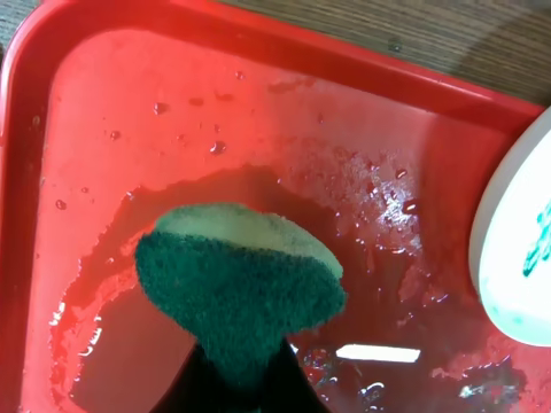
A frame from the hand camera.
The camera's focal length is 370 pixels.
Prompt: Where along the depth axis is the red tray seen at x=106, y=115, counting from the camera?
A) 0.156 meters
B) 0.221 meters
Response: A

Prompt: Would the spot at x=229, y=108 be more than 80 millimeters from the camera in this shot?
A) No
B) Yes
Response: B

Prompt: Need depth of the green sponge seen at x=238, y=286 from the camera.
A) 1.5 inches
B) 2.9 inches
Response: B

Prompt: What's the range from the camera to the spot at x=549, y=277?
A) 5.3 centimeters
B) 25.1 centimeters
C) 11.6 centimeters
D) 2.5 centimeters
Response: B

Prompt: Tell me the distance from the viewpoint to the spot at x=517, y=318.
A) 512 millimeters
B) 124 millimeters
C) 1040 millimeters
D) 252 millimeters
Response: D

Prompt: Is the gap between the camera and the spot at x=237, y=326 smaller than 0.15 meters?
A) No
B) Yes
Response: B

